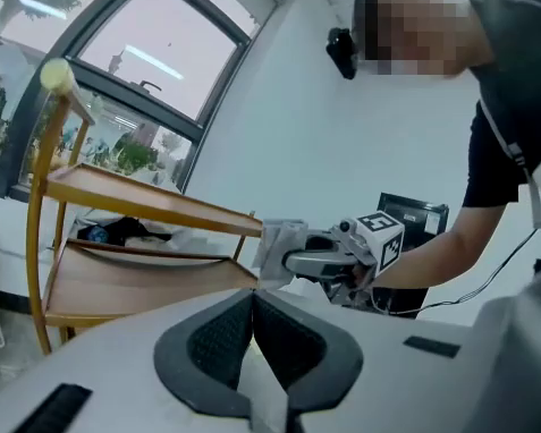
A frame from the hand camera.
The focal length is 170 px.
[INFO] farther from viewpoint pixel [363, 146] vs pixel [364, 236]: pixel [363, 146]
[INFO] pixel [318, 129] camera range: 1.36 m
[INFO] pixel [372, 152] distance from pixel [334, 142]: 0.38 m
[INFO] pixel [334, 142] camera range: 1.54 m
[INFO] nearer of pixel [260, 70] and pixel [372, 152]: pixel [260, 70]
[INFO] pixel [123, 171] range from camera: 0.70 m
[INFO] pixel [364, 236] distance from pixel [260, 70]: 1.03 m
